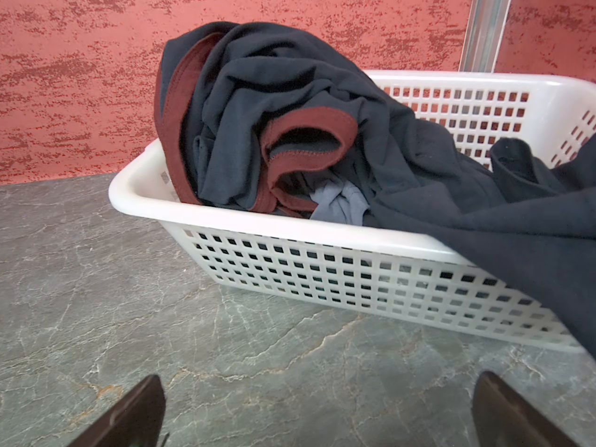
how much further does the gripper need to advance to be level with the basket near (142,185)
Approx. 13.6 cm.
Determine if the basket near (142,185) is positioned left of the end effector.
Yep.
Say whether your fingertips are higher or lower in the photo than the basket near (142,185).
Lower.
